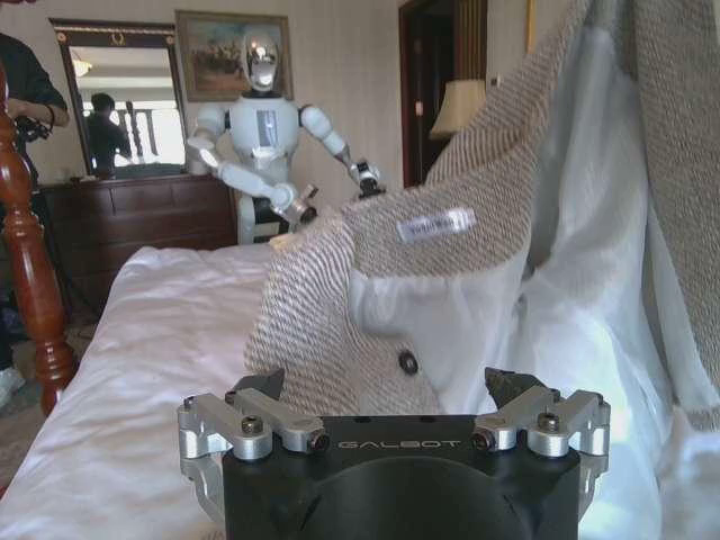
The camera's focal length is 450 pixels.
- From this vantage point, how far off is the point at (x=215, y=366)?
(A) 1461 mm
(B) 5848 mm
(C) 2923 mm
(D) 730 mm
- (D) 730 mm
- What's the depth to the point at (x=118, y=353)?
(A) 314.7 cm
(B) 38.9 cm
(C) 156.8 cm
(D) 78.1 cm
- (D) 78.1 cm
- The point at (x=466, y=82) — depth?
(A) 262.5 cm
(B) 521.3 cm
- (A) 262.5 cm
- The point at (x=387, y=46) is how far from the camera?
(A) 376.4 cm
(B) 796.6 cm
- (A) 376.4 cm
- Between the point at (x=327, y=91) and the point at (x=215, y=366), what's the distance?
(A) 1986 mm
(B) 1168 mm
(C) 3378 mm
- (C) 3378 mm
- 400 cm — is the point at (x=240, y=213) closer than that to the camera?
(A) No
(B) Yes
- (B) Yes
